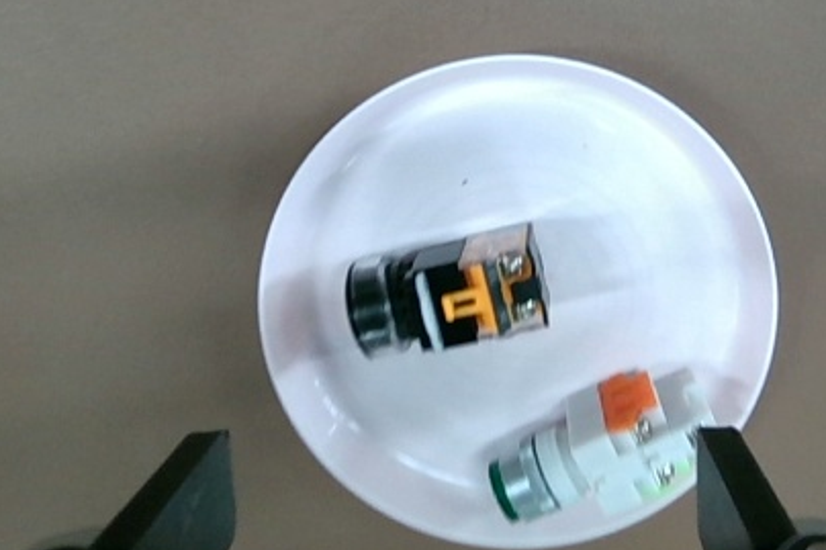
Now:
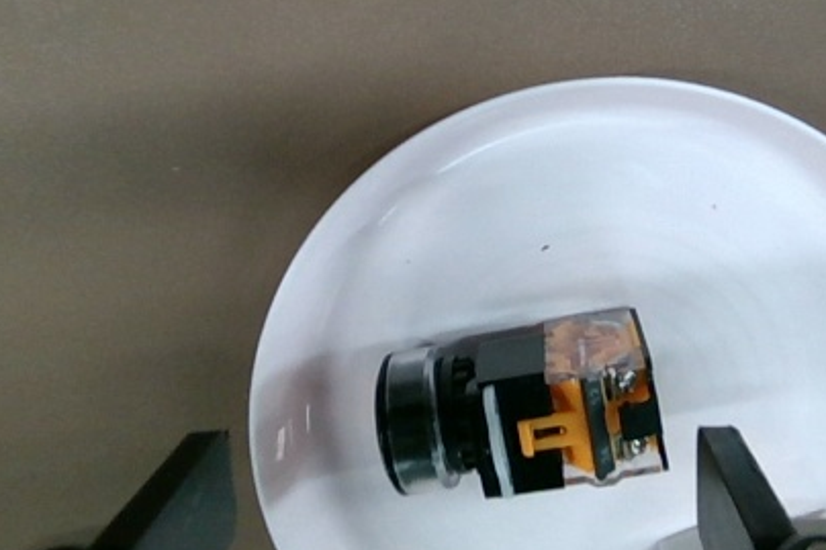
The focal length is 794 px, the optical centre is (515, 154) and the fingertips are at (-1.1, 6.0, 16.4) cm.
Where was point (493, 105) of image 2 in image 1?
[417, 78]
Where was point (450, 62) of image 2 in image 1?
[390, 50]
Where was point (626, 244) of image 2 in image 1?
[524, 176]
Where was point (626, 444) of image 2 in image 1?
[518, 309]
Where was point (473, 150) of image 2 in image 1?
[410, 111]
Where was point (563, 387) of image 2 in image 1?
[471, 271]
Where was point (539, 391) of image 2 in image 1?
[454, 275]
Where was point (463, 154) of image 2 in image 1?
[403, 115]
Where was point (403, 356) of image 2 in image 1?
[363, 263]
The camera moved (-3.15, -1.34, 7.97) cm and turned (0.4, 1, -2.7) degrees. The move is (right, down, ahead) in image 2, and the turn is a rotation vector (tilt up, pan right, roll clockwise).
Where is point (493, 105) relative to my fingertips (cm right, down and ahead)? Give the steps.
Match in image 1: (417, 78)
Lens distortion: small
Corrected for the turn = (417, 78) rotated by (-0.4, -1, 2.7) degrees = (407, 79)
Disparity in x = 407 − 493 = -86 px
Pixels from centre = 407 − 515 = -108 px
Depth = (focal length × move right − pixels from centre × move ahead) ÷ disparity = (794 × (-3.15) − (-108) × 7.97) ÷ (-86) = (-2501.1 − (-860.76)) ÷ (-86) = -1640.34 ÷ (-86) = 19.1 cm
Right of the camera = (x − centre x) × depth ÷ focal length = (493 − 515) × 19.1 ÷ 794 = -0.5 cm
Down from the camera = (y − centre y) × depth ÷ focal length = (105 − 154) × 19.1 ÷ 794 = -1.2 cm
From the fingertips = (right, down, depth) − fingertips = (-0.5, -1.2, 19.1) − (-1.1, 6.0, 16.4) = (0.6, -7.2, 2.7) cm
If I closed now, would that point be between the fingertips? no
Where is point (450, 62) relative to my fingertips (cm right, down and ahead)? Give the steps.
Match in image 1: (390, 50)
Lens distortion: small
Corrected for the turn = (390, 50) rotated by (-0.4, -1, 2.7) degrees = (381, 49)
Disparity in x = 381 − 450 = -69 px
Pixels from centre = 381 − 515 = -134 px
Depth = (focal length × move right − pixels from centre × move ahead) ÷ disparity = (794 × (-3.15) − (-134) × 7.97) ÷ (-69) = (-2501.1 − (-1067.98)) ÷ (-69) = -1433.12 ÷ (-69) = 20.8 cm
Right of the camera = (x − centre x) × depth ÷ focal length = (450 − 515) × 20.8 ÷ 794 = -1.7 cm
Down from the camera = (y − centre y) × depth ÷ focal length = (62 − 154) × 20.8 ÷ 794 = -2.4 cm
From the fingertips = (right, down, depth) − fingertips = (-1.7, -2.4, 20.8) − (-1.1, 6.0, 16.4) = (-0.6, -8.4, 4.4) cm
If I closed now, would that point be between the fingertips? no
